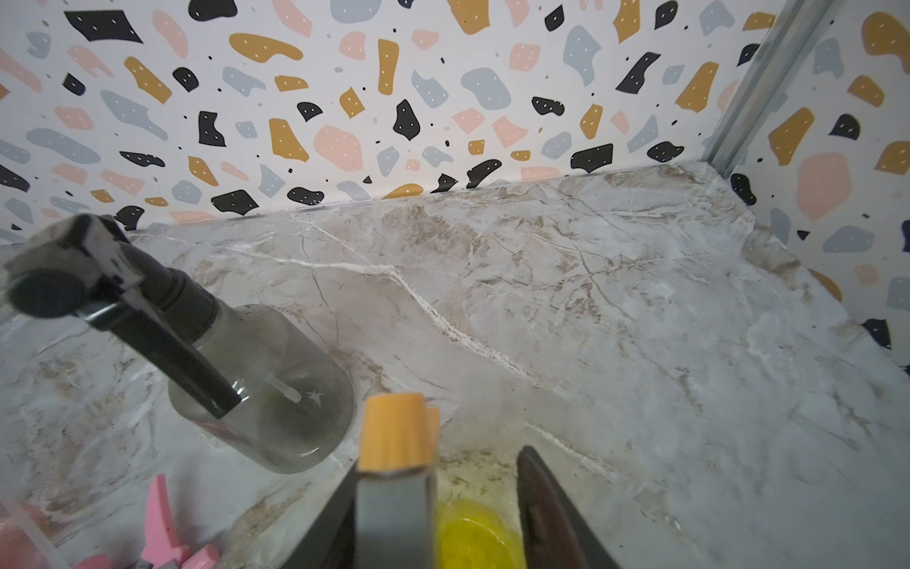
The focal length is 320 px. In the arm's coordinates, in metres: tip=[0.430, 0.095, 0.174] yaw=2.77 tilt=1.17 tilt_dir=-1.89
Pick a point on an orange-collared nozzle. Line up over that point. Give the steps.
Orange-collared nozzle: pixel (394, 443)
Going straight down, the gripper lands at: (450, 464)
Offset right in the image ≈ -0.007 m
Offset up in the image ≈ -0.005 m, ignoring height (the point only appears above the landing spot because of the viewpoint)
Image right, in the arm's axes = (cos(yaw), sin(yaw)) = (cos(2.77), sin(2.77)) = (-0.932, 0.363)
Image up, in the arm's axes = (-sin(yaw), cos(yaw)) = (-0.363, -0.932)
Move = offset right × image right + offset up × image up = -0.007 × (-0.932, 0.363) + (-0.005) × (-0.363, -0.932) = (0.008, 0.002) m
Target = tip + move = (0.430, 0.095) + (0.008, 0.002) = (0.438, 0.097) m
Length of the move = √(0.008² + 0.002²) = 0.008 m
Lined up already (within 0.02 m)? 0.008 < 0.02, so yes
